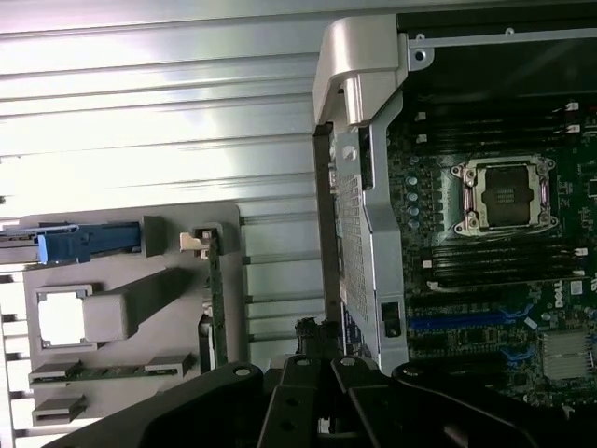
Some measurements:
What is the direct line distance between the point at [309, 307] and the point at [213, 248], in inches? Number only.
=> 4.9
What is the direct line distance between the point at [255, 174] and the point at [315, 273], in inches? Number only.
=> 4.6
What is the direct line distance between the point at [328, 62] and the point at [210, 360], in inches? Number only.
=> 9.2
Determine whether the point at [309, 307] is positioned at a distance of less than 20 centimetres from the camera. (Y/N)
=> N
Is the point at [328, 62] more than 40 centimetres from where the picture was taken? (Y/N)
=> N
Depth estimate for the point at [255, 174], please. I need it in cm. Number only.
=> 36.7
